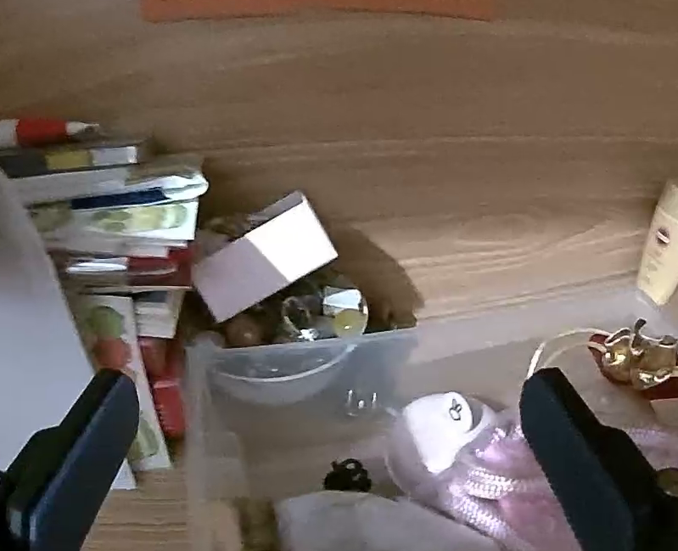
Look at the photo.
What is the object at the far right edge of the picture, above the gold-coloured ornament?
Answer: It is a small cream-coloured bottle or tube.
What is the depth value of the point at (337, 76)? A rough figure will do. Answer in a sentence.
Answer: The distance from the camera to the point at (337, 76) is 29 centimeters.
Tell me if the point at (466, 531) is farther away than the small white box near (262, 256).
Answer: No.
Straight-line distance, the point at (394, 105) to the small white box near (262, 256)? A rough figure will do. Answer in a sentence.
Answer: A string stretched from the point at (394, 105) to the small white box near (262, 256) would measure 13 centimeters.
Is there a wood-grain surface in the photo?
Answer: Yes, there is.
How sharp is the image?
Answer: The image is a little soft and grainy, with fine details and small print hard to make out.
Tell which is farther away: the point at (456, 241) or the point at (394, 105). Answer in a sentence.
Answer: Between the point at (456, 241) and the point at (394, 105), the greater distance from the camera belongs to the point at (456, 241).
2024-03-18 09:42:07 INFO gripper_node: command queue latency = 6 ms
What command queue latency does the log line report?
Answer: The log line reports a command queue latency of 6 ms.
